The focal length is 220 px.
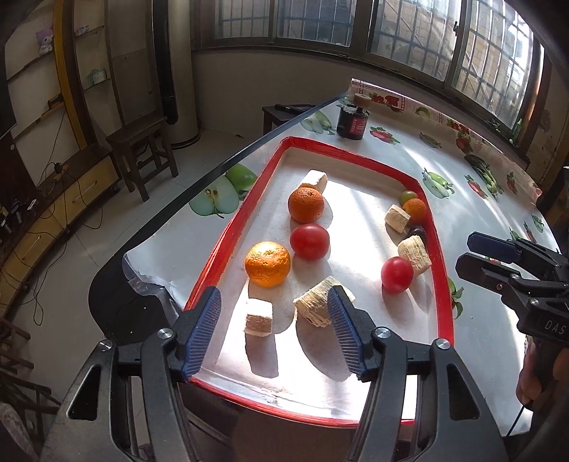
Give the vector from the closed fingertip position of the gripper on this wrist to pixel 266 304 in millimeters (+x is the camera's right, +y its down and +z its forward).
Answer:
(-4, 13, 11)

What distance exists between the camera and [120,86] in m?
1.099

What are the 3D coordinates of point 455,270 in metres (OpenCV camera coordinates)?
(0.228, 0.047, 0.202)

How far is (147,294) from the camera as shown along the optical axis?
146mm

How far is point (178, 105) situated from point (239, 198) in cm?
174.4

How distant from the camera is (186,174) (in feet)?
4.898

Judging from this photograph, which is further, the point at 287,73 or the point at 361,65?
the point at 287,73

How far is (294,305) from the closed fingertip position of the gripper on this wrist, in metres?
0.042

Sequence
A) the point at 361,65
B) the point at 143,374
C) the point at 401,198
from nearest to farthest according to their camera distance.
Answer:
the point at 143,374 → the point at 401,198 → the point at 361,65

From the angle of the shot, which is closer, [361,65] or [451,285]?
[451,285]

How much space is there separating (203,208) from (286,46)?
1.608m

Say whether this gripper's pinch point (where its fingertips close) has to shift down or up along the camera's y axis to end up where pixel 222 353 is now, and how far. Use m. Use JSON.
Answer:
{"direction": "down", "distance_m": 0.049}

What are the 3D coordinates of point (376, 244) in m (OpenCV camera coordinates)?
(0.109, 0.012, 0.213)

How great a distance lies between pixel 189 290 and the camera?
0.166 metres

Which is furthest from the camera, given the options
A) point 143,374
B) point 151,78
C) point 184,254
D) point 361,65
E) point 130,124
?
point 151,78

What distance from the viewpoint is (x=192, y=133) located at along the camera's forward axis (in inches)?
69.04

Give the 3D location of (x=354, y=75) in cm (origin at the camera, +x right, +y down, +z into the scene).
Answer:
(50.8, -99.6, 105.2)

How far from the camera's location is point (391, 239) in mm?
220

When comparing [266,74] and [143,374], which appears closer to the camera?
[143,374]

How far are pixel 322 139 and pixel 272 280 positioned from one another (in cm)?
29.9

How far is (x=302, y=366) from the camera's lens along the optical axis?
133 mm

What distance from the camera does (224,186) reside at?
0.788 feet

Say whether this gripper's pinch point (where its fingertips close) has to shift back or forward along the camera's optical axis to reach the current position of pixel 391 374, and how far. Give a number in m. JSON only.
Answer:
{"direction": "back", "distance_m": 0.078}

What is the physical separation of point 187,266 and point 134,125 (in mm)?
1457

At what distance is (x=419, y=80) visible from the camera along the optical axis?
2.936 ft

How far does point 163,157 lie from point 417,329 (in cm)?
186.1

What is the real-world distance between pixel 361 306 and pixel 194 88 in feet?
7.160
